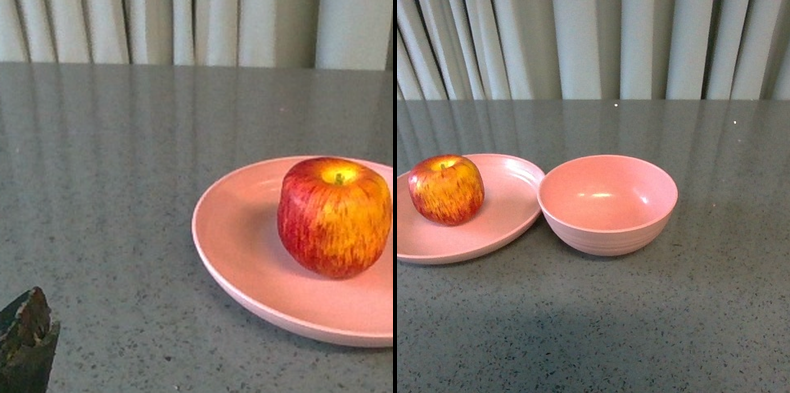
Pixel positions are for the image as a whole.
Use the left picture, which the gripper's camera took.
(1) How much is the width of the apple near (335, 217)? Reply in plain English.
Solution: 6.6 cm or so.
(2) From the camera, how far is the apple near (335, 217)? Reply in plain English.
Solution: The apple near (335, 217) sits about 29.5 cm away.
